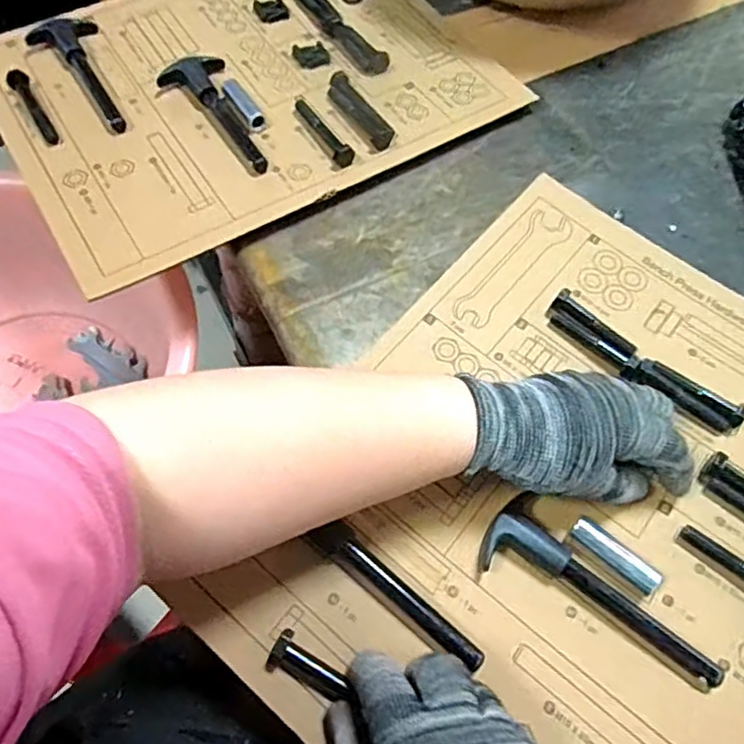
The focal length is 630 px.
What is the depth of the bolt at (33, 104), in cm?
48.4
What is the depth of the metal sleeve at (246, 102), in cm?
49.5
